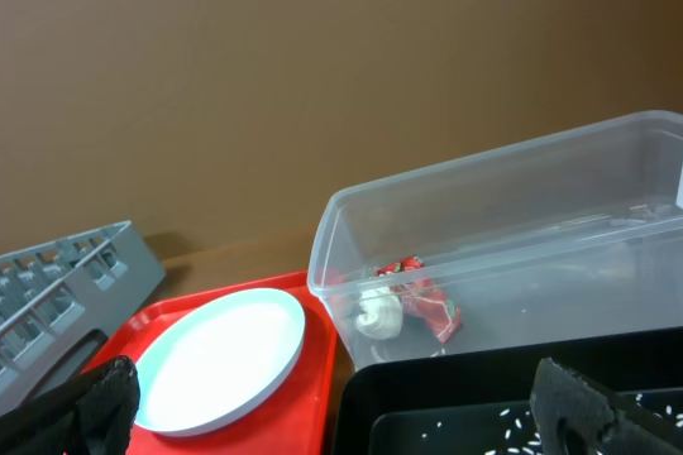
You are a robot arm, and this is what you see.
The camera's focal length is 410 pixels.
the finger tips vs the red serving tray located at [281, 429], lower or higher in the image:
Higher.
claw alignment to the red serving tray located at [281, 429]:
Left by 4cm, then down by 20cm.
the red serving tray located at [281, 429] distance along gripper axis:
15cm.
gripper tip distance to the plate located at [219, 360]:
35cm.
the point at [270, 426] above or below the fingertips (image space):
Below.
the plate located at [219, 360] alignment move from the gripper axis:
Left by 12cm, then down by 22cm.
